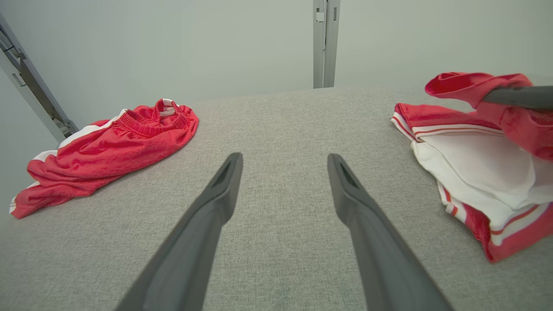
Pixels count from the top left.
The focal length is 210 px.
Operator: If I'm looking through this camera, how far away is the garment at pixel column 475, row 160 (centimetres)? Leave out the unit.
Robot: 22.6
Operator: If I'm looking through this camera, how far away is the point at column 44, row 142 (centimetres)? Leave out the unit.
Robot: 58.6
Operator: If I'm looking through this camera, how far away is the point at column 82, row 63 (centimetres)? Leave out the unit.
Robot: 69.7
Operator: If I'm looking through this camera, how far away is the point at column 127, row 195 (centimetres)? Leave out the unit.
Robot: 25.2
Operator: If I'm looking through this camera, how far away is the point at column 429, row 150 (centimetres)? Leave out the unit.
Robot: 24.7
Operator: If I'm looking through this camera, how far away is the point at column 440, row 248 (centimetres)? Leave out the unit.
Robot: 17.4
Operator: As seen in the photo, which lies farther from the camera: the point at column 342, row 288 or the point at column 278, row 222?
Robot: point at column 278, row 222
